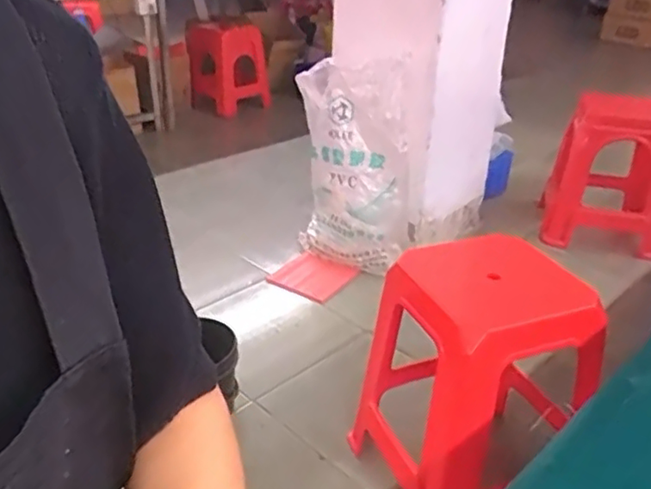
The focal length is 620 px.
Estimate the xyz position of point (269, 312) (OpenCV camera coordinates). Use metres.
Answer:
(-0.158, 0.193, 1.775)

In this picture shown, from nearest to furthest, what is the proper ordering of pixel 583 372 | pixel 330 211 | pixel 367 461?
pixel 583 372 → pixel 367 461 → pixel 330 211

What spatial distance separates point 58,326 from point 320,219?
1766mm

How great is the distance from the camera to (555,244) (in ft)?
7.279

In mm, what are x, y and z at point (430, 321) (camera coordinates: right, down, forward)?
(166, 123, 990)

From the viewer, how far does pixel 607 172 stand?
7.653ft

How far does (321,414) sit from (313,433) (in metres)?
0.054

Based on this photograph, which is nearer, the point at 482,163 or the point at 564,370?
the point at 564,370

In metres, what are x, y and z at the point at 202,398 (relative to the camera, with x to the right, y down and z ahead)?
(-0.074, 0.093, 0.377)

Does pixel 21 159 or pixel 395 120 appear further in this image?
pixel 395 120

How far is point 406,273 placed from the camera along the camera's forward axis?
1.051 meters

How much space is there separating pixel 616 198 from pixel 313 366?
1.181 m

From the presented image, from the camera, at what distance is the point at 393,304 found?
1.109 m

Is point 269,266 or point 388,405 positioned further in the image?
point 269,266

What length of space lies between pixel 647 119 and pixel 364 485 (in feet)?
4.665

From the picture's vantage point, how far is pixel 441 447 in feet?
3.287

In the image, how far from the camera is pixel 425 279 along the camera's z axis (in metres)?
1.009

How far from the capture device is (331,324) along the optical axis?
1669 millimetres

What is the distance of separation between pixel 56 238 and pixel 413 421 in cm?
111.3

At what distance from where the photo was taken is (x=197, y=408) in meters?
0.369

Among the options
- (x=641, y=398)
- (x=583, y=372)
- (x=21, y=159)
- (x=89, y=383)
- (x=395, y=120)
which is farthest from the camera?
(x=395, y=120)

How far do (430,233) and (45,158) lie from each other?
1.819m

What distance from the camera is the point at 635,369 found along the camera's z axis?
461 mm
